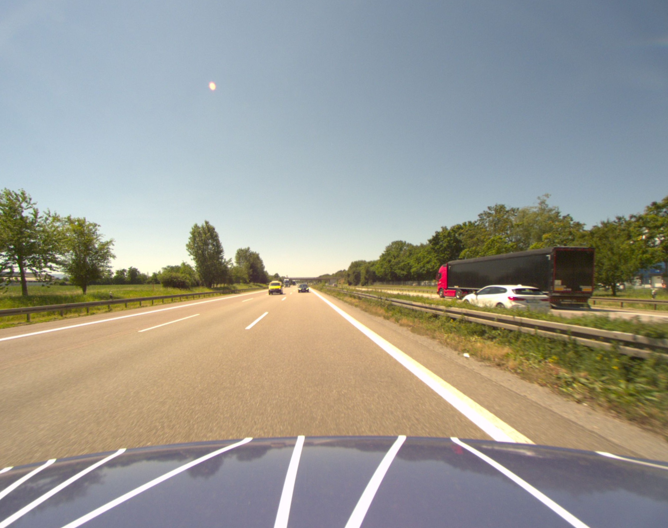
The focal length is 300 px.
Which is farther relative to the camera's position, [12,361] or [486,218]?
[486,218]

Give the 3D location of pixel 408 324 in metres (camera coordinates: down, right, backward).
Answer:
(2.18, 2.56, -10.86)

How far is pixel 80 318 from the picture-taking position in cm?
1494

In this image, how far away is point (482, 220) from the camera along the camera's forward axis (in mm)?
64677

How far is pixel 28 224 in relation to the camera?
59.0 ft

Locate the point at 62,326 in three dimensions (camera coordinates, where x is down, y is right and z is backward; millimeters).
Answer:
(2804, -12293, -12007)

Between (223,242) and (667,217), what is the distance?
6043 centimetres

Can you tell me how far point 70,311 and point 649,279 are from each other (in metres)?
52.4

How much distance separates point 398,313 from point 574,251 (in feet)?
43.7

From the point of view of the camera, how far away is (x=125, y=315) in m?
16.5

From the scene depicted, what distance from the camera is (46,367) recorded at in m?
5.63

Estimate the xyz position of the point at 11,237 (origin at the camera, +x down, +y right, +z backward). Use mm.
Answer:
(-1668, -20144, -16608)

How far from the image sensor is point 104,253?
24984 millimetres

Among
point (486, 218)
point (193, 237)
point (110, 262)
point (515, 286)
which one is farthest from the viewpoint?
point (486, 218)

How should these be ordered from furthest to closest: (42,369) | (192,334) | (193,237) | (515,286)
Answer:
(193,237), (515,286), (192,334), (42,369)

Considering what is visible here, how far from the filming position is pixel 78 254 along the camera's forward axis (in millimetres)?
24165

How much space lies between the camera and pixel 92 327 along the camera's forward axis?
38.0 feet

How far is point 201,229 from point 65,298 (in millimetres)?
36838

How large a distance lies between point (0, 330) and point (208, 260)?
4666 centimetres

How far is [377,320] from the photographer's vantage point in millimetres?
12990

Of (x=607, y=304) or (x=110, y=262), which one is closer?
(x=607, y=304)

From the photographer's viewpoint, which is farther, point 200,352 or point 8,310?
point 8,310

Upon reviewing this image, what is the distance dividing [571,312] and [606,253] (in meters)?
11.5
